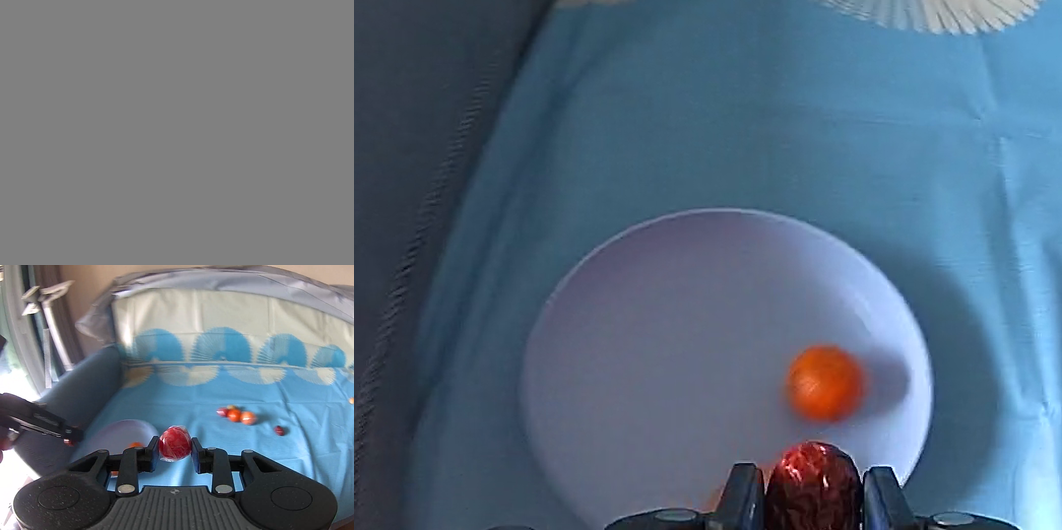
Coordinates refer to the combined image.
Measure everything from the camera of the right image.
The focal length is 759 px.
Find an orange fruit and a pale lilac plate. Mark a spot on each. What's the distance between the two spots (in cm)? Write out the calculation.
Orange fruit: pixel (826, 380), depth ≈ 35.4 cm
Pale lilac plate: pixel (656, 354), depth ≈ 37.5 cm
Offset across the image ≈ 8.6 cm
Depth offset = 37.5 − 35.4 = 2.1 cm
Distance = √(offset across the image² + depth offset²) = √(8.6² + 2.1²) = 8.9 cm
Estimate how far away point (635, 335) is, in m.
0.38
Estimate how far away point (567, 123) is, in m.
0.46
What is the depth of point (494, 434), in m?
0.34
